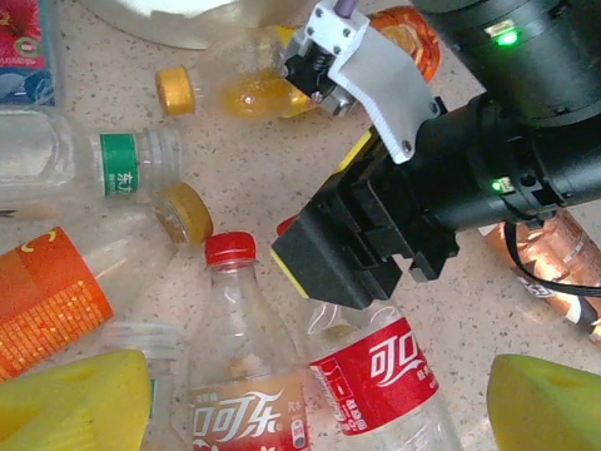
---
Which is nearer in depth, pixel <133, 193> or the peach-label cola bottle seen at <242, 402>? the peach-label cola bottle seen at <242, 402>
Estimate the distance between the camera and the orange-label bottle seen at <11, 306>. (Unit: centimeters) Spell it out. twenty-three centimetres
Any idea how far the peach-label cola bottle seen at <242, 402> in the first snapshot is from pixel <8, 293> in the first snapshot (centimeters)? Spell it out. twelve centimetres
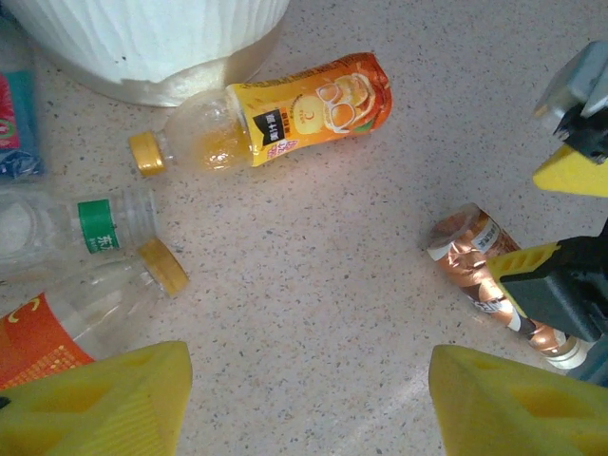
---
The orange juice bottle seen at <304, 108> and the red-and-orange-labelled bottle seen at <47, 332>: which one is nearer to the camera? the red-and-orange-labelled bottle
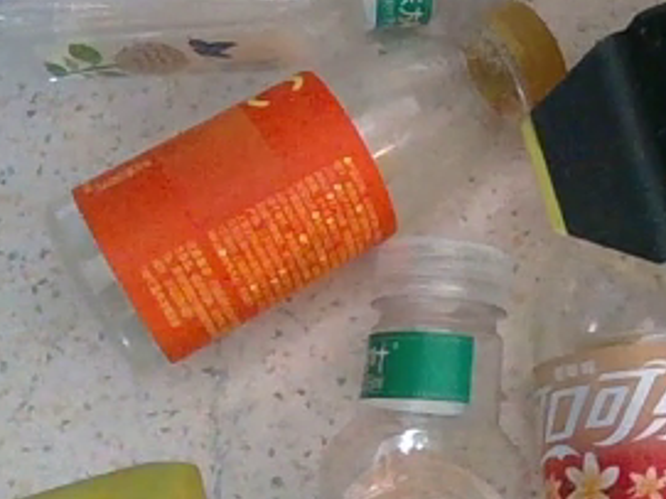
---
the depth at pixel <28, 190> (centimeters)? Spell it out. thirty-four centimetres
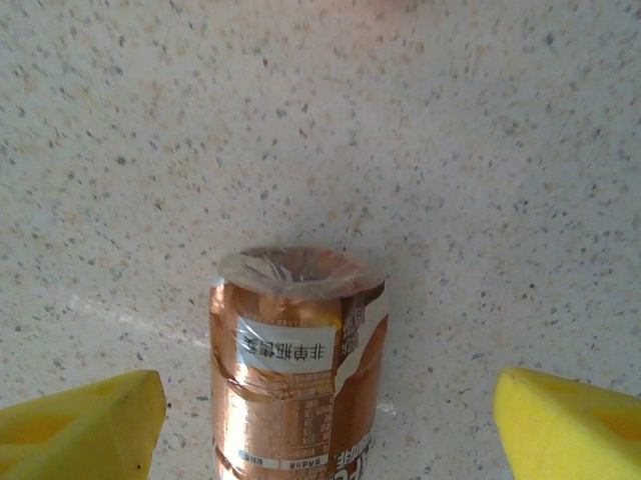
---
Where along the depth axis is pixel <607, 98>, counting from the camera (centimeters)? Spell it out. sixteen centimetres
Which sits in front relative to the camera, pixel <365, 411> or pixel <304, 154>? pixel <365, 411>
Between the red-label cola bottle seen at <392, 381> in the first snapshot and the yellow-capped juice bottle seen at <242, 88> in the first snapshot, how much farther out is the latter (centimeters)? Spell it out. five centimetres
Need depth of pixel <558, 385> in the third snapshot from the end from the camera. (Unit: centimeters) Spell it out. seven centimetres
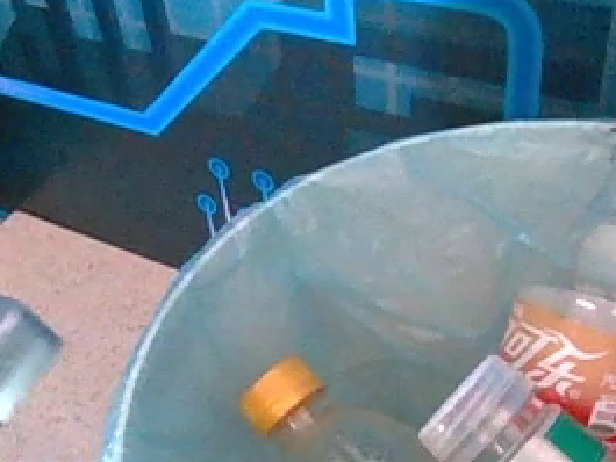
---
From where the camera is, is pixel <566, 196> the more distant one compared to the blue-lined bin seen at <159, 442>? yes
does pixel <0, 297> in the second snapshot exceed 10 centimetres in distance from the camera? yes
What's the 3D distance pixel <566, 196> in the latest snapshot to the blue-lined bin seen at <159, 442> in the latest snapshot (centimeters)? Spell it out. eighteen centimetres
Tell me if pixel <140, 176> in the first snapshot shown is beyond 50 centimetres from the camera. no
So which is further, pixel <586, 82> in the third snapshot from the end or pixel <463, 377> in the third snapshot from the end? pixel <463, 377> in the third snapshot from the end
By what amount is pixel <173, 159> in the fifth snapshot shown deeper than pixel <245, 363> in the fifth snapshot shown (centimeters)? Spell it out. thirty-two centimetres
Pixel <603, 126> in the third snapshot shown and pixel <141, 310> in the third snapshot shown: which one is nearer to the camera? pixel <603, 126> in the third snapshot shown
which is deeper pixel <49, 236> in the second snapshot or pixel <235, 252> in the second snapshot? pixel <235, 252> in the second snapshot
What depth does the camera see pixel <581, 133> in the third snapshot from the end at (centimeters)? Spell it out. twenty-four centimetres
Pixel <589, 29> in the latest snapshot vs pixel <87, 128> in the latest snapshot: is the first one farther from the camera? no
